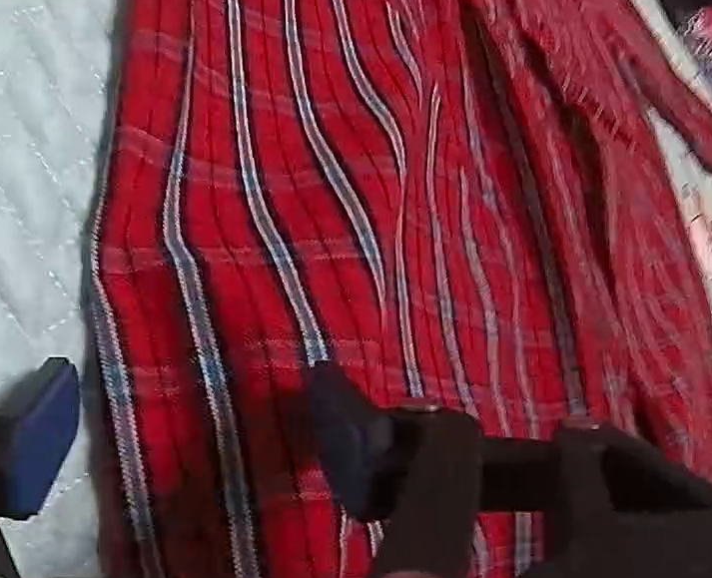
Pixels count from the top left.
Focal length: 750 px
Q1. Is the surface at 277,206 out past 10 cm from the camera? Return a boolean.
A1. True

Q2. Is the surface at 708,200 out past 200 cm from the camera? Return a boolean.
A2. False

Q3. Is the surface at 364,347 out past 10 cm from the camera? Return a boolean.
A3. True

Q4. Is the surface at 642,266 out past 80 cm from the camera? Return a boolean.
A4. False

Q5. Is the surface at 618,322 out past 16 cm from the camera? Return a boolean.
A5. True

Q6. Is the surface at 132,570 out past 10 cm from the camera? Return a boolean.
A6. True

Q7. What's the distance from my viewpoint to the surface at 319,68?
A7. 24.7 cm.

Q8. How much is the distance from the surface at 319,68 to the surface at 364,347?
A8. 10.4 cm.

